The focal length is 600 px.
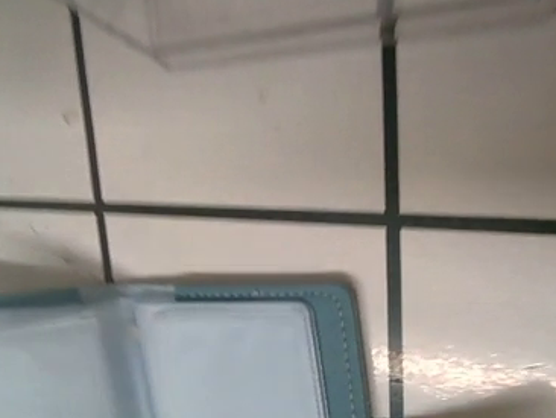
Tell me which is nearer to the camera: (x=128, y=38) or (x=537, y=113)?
(x=537, y=113)

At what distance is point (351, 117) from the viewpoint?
5.95 inches

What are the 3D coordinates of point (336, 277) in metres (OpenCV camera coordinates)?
(0.016, 0.019, 0.162)

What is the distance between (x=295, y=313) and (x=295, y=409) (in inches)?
1.11

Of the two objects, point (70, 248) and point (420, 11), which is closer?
point (420, 11)

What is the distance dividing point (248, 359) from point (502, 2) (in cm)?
11.2

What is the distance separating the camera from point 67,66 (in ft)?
0.635

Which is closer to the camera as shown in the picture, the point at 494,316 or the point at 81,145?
the point at 494,316

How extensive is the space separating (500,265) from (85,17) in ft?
0.458

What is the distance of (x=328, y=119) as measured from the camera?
0.154 metres

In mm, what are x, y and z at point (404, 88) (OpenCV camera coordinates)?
(30, -29, 143)

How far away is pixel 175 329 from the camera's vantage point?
18.0cm

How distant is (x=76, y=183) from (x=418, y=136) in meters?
0.116

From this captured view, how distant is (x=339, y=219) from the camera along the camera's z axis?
158 mm

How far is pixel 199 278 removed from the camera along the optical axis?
18.5cm

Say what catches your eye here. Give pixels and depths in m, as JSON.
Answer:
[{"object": "open holder", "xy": [196, 397], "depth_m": 0.180}]

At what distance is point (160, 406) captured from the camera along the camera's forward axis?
0.617 ft

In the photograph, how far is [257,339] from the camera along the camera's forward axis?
167 mm
